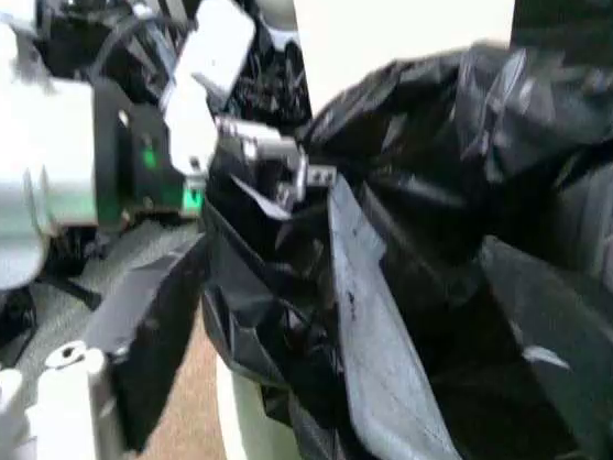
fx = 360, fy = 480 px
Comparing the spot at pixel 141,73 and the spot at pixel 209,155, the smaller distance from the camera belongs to the spot at pixel 209,155.
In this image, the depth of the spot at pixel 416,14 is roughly 53.9 cm.
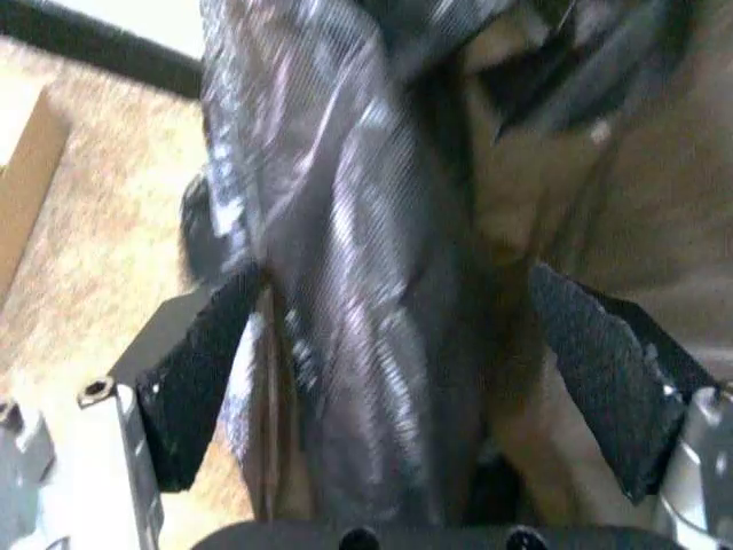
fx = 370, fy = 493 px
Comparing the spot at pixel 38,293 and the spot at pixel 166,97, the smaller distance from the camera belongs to the spot at pixel 38,293.
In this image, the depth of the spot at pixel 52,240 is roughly 33.7 cm.
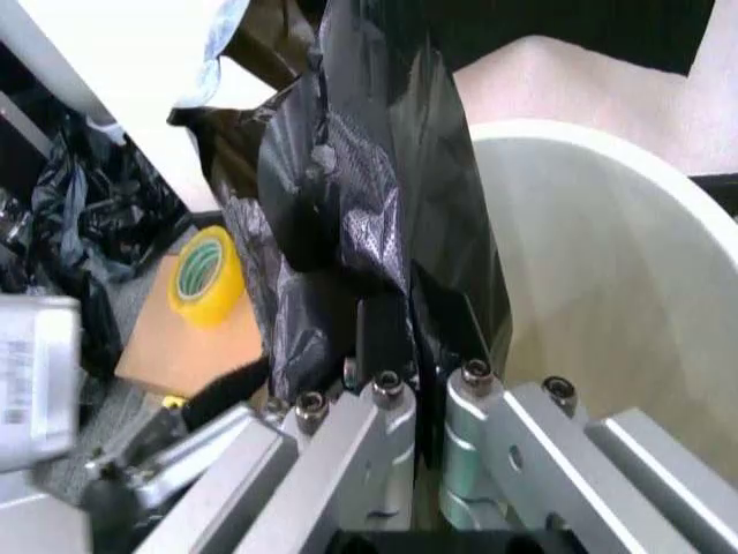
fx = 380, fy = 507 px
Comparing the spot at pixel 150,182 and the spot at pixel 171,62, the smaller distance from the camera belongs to the spot at pixel 171,62.
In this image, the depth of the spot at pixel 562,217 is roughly 28.1 cm.
